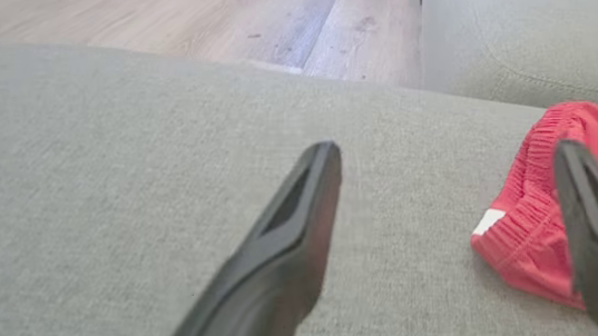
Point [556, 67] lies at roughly 56 cm from the camera.
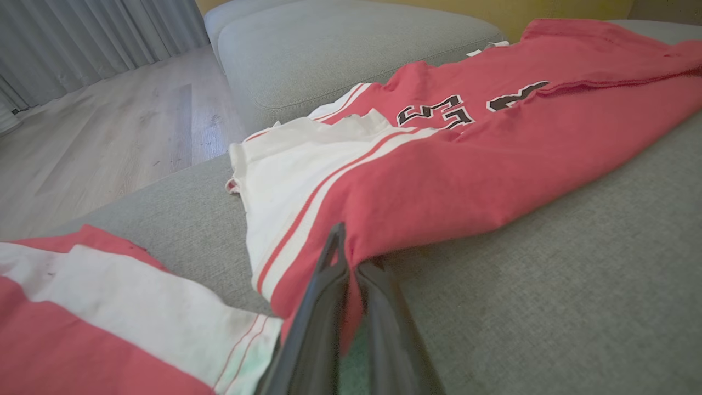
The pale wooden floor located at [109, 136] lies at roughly 140 cm from the camera.
